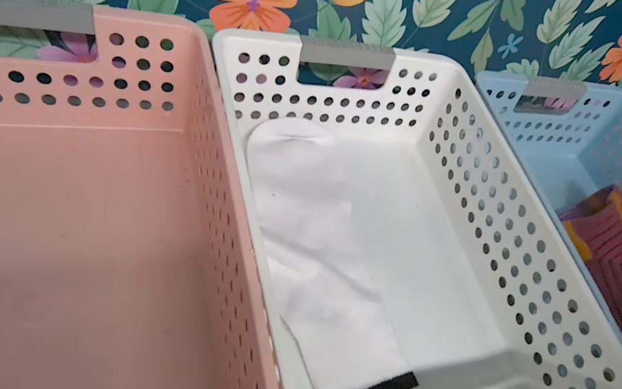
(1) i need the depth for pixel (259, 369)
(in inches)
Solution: 8.0
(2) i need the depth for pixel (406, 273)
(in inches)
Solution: 13.8
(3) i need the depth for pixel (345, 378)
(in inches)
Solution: 11.2
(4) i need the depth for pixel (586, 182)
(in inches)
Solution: 19.0
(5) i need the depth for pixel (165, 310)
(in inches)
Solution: 11.4
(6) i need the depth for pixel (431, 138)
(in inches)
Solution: 16.9
